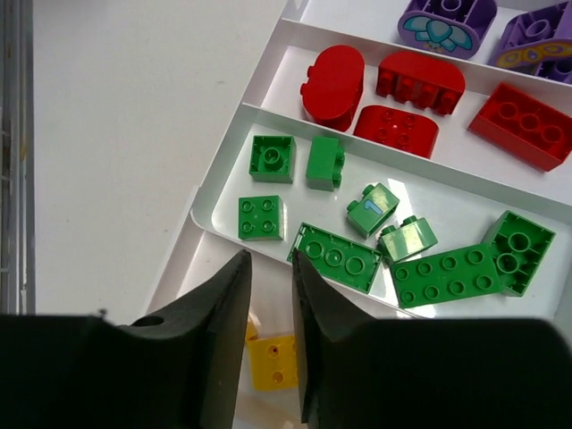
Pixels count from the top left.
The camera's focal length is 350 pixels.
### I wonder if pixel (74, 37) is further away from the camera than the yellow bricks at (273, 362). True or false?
true

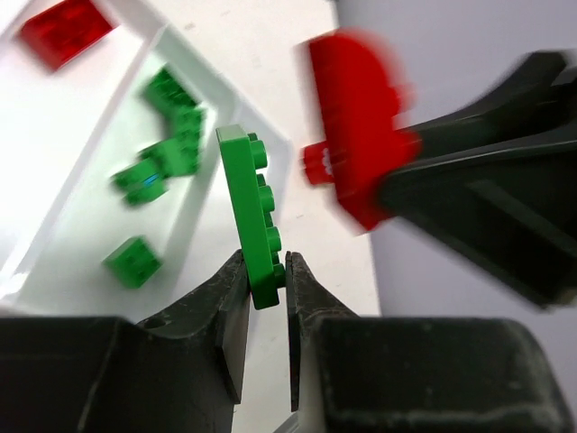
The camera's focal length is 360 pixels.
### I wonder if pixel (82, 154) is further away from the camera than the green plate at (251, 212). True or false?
true

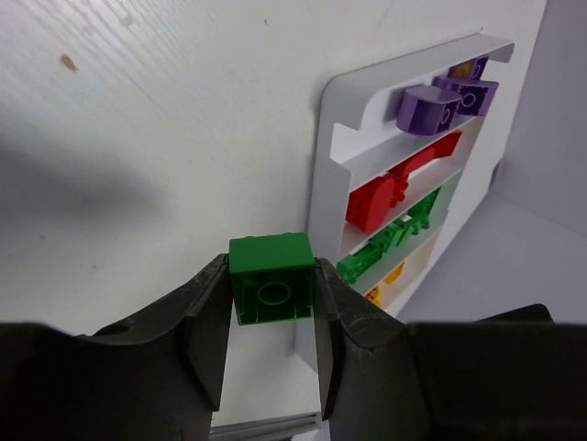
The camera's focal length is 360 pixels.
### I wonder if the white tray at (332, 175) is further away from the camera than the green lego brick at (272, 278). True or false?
true

